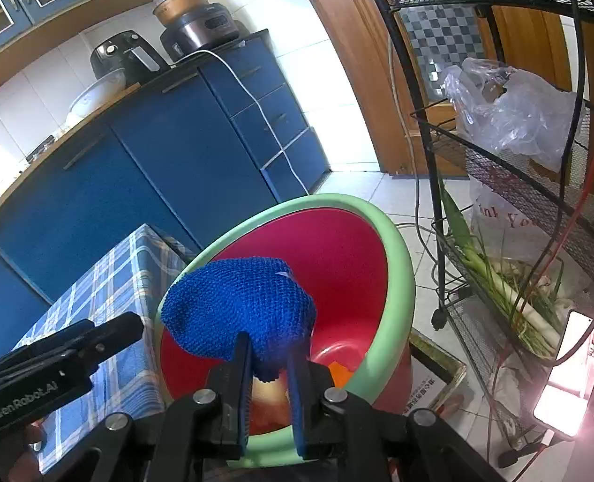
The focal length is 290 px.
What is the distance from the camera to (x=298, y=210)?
30.4 centimetres

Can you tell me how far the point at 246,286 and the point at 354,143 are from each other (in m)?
1.267

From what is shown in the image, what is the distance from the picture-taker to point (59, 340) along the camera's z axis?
0.484ft

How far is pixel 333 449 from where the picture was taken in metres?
0.061

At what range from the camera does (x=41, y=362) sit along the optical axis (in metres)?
0.075

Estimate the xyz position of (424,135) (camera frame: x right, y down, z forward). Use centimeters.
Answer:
(18.7, -15.5, 37.1)

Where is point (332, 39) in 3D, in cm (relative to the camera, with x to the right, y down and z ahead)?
(14.6, -72.6, 84.7)

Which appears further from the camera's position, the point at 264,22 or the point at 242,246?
the point at 264,22

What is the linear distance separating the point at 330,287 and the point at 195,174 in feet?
2.330

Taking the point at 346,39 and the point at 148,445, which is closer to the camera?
the point at 148,445

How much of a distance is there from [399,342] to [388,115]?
3.407 ft

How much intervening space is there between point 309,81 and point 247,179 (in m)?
0.525

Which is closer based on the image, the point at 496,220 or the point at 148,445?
the point at 148,445

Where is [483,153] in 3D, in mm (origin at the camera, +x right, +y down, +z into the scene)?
(185, -89, 232)

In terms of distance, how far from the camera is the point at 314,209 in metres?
0.292

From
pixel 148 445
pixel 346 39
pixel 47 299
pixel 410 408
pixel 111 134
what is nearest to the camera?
pixel 148 445

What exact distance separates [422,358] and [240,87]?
104.6 cm

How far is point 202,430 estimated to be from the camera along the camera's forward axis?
2.43 inches

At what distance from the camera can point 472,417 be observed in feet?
1.464

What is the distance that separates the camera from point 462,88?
0.801ft

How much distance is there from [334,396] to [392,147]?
1.168m

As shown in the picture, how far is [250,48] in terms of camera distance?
971 mm

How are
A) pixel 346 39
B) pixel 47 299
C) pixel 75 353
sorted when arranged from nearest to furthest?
pixel 75 353
pixel 47 299
pixel 346 39
